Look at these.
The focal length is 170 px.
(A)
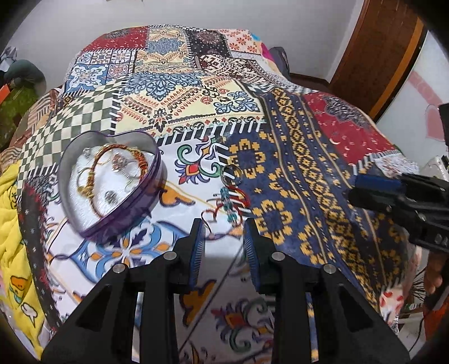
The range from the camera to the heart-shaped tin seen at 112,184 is 11.3 cm.
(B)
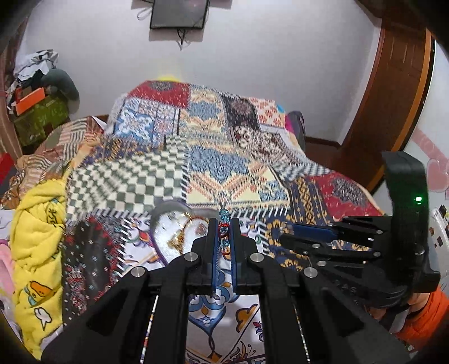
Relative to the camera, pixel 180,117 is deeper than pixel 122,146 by 15.5 cm.
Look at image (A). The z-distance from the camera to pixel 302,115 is 20.5 cm.
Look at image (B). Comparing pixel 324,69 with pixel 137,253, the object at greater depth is pixel 324,69.
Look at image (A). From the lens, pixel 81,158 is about 11.8 cm away.
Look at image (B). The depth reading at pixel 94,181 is 25.6 cm.
